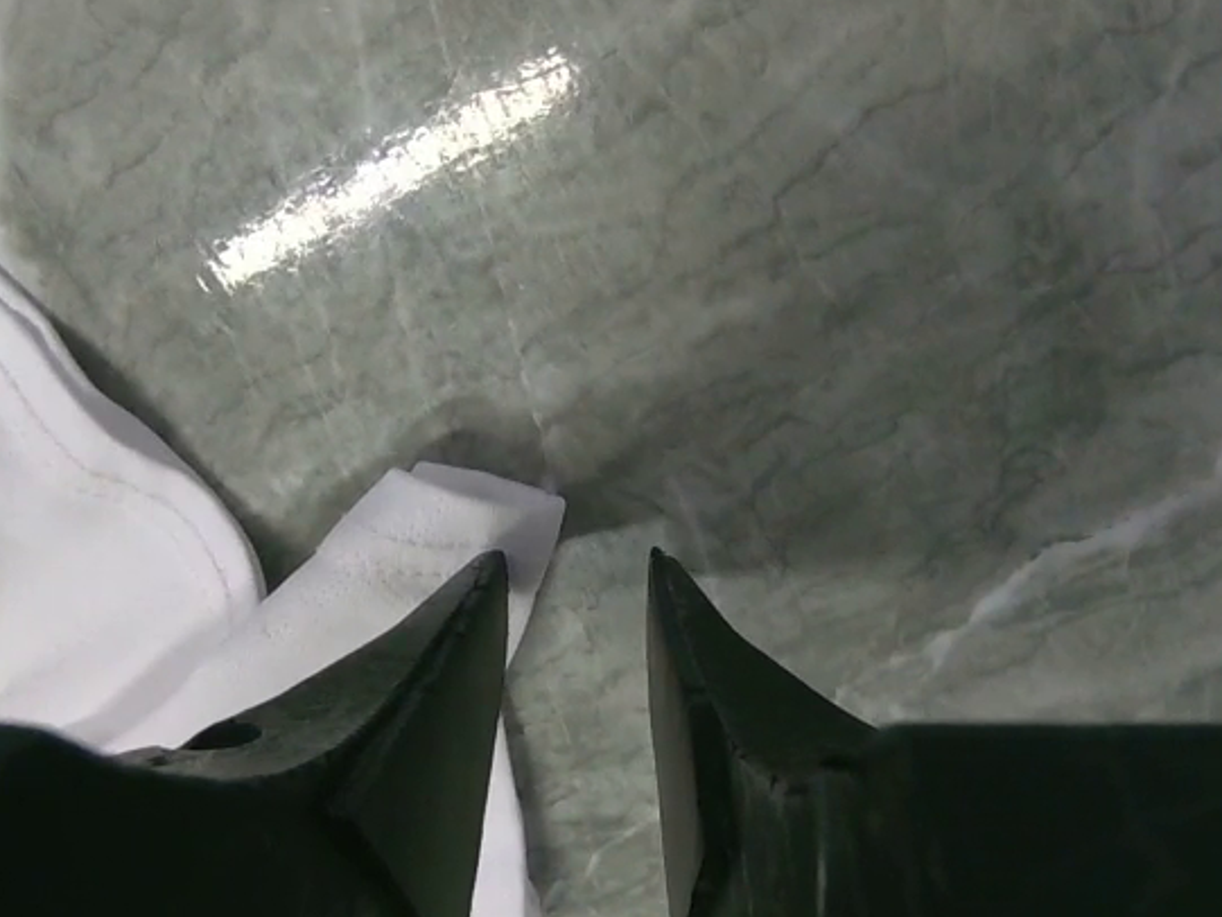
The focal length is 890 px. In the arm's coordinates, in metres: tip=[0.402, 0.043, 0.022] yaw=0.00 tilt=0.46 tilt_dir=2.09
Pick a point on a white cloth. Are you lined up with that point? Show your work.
White cloth: at (62, 583)
Going straight down, the gripper lands at: (587, 546)
Gap right in the image ≈ -0.119 m
Gap up in the image ≈ -0.027 m
Image right, in the arm's axes = (cos(yaw), sin(yaw)) = (cos(0.00), sin(0.00)) = (1.000, 0.000)
Image up, in the arm's axes = (-sin(yaw), cos(yaw)) = (0.000, 1.000)
Move = gap right · image right + gap up · image up = -0.119 · (1.000, 0.000) + (-0.027) · (0.000, 1.000) = (-0.119, -0.027) m
Target = tip + move = (0.402, 0.043) + (-0.119, -0.027) = (0.283, 0.016) m
Length of the move = √((-0.119)² + (-0.027)²) = 0.122 m
Lined up (within 0.02 m)? 0.122 ≥ 0.02, so no
